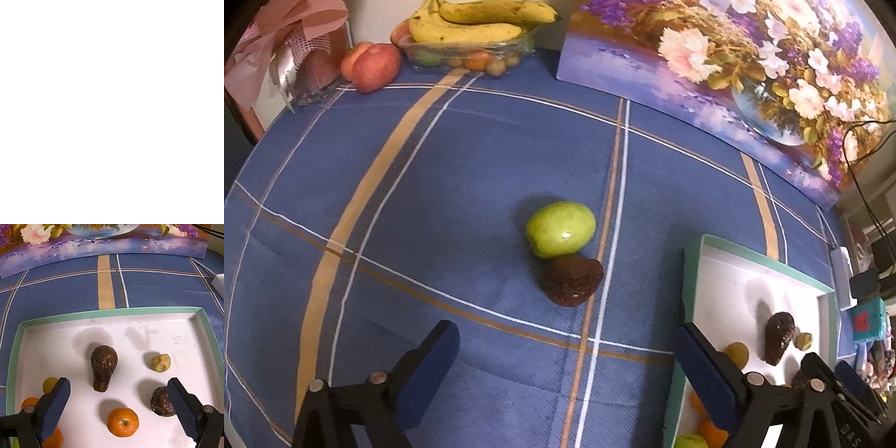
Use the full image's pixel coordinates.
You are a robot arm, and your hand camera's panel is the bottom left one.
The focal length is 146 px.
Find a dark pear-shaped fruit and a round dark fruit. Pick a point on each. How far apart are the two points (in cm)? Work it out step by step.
Dark pear-shaped fruit: at (103, 366), depth ≈ 16.3 cm
Round dark fruit: at (162, 404), depth ≈ 14.1 cm
Difference across the image ≈ 7.5 cm
Depth difference = 16.3 − 14.1 = 2.2 cm
Distance = √(difference across the image² + depth difference²) = √(7.5² + 2.2²) = 7.8 cm
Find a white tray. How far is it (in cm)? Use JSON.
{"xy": [109, 314], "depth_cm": 20.3}
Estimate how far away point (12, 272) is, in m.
0.29
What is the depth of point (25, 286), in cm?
26.7
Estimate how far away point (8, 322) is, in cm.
22.4
